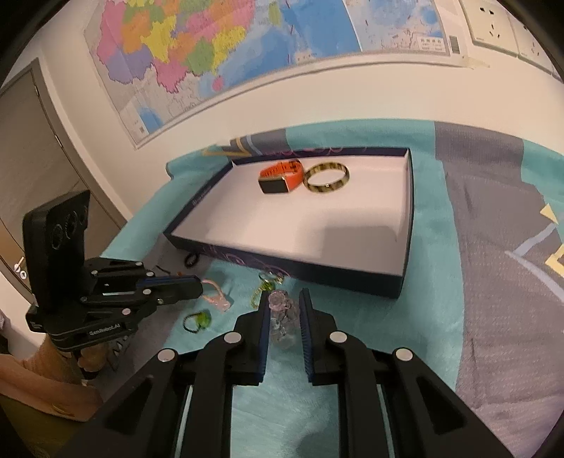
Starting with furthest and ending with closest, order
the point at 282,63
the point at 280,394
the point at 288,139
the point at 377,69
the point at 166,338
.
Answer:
the point at 288,139 → the point at 282,63 → the point at 377,69 → the point at 166,338 → the point at 280,394

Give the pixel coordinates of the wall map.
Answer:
[197,46]

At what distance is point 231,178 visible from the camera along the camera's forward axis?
36.1 centimetres

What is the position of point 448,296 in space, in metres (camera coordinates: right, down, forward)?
(0.126, 0.040, 0.126)

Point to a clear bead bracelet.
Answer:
(282, 317)

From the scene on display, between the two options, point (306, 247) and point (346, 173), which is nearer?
point (306, 247)

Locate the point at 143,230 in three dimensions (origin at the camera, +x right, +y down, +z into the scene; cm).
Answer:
(-29.8, -2.9, 39.4)

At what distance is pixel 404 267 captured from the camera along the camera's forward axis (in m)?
0.13

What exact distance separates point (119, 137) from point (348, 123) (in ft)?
2.81

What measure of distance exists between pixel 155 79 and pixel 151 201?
33.8 centimetres

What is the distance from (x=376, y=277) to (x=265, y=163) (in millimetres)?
273

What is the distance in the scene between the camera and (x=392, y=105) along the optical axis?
0.819 feet

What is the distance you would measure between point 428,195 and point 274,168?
8.58 inches

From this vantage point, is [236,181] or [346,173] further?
[236,181]

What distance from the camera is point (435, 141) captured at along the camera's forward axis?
235 mm

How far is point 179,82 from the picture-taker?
352mm

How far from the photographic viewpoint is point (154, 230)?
36.9cm

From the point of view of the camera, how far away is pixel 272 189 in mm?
286

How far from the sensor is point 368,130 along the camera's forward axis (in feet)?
0.93

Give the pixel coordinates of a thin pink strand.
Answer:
(217,294)
